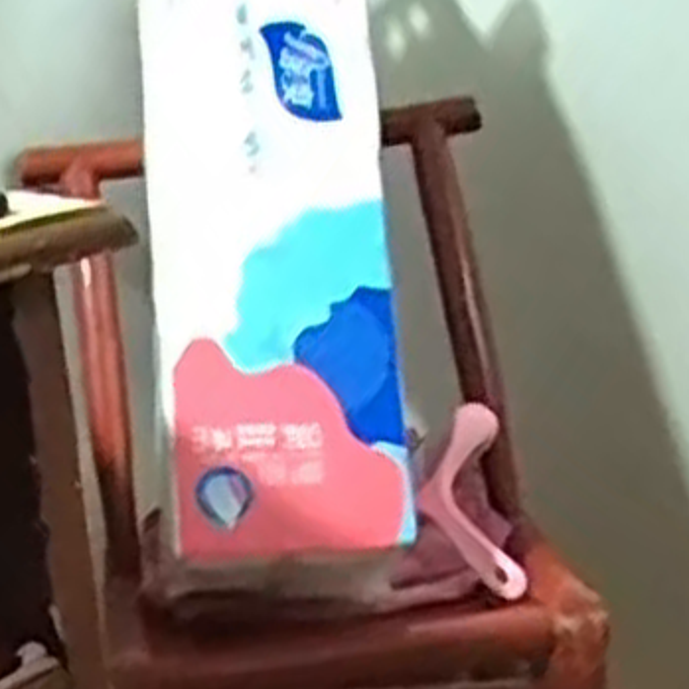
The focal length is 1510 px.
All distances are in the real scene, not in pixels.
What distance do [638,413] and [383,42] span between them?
17.42 inches

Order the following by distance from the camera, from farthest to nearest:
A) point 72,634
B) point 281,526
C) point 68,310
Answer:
1. point 68,310
2. point 281,526
3. point 72,634

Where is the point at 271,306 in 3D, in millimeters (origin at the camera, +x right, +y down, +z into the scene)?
(-54, -27, 1107)

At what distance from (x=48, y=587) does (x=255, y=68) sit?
45.8cm

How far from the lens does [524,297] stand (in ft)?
5.040

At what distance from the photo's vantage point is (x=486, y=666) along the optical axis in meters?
1.158

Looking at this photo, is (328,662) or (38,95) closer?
(328,662)

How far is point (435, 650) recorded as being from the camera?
1.156 metres

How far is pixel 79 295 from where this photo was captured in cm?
124.5

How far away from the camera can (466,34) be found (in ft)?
4.676

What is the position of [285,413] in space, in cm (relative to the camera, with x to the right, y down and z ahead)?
(-4.3, 5.0, 110.1)

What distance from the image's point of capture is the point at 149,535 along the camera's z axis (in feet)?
4.017

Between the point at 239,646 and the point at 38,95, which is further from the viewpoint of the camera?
the point at 38,95

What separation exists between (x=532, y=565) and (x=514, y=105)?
18.28 inches

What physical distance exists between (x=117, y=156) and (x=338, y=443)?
35.7 cm

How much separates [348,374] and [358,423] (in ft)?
0.121

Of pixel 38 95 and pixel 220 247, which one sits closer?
pixel 220 247

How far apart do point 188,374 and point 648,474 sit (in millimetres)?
625

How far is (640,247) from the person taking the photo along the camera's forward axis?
158.6 centimetres

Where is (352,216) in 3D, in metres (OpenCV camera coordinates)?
(0.005, -0.096, 1.150)

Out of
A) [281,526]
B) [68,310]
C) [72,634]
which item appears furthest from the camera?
[68,310]

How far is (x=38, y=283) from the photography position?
82.0 centimetres

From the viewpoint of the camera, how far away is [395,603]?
114.8 cm
